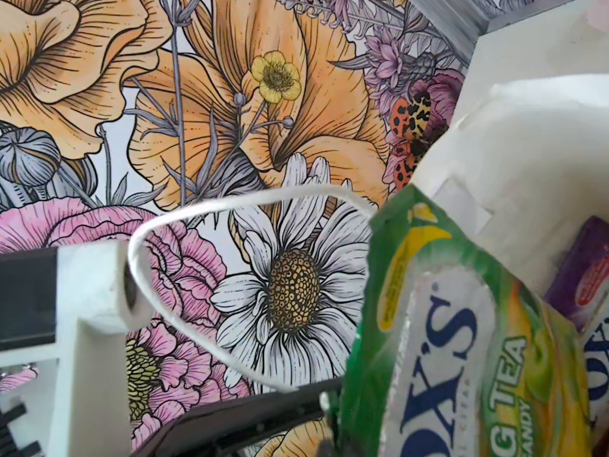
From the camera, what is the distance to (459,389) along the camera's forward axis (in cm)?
10.3

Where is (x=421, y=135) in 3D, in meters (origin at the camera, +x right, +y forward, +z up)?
(0.185, 0.609, 0.133)

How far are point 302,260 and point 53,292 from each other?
405mm

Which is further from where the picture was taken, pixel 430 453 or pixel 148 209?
pixel 148 209

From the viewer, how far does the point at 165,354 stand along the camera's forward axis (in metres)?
0.47

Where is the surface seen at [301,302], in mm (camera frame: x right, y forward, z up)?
(-1, 540, -94)

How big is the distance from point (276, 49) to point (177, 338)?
13.46 inches

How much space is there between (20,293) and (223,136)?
0.36m

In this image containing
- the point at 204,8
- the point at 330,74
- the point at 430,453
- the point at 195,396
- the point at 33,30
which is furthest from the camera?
the point at 330,74

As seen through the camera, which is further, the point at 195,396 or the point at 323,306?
the point at 323,306

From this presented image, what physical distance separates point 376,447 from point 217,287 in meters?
0.42

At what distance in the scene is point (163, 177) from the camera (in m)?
0.45

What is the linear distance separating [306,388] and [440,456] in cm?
6.4

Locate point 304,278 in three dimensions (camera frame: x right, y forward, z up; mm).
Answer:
(2, 539, -65)

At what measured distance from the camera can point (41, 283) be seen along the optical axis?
14.1 centimetres

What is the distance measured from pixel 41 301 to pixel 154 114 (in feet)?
1.12

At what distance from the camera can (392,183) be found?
1.941 ft

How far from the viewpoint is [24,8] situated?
0.39 meters

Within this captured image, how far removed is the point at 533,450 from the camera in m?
0.12

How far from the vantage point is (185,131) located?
46.0 cm

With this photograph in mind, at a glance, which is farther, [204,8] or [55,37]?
[204,8]

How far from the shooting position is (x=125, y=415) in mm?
163

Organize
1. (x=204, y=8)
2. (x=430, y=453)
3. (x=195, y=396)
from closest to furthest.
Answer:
(x=430, y=453) → (x=204, y=8) → (x=195, y=396)
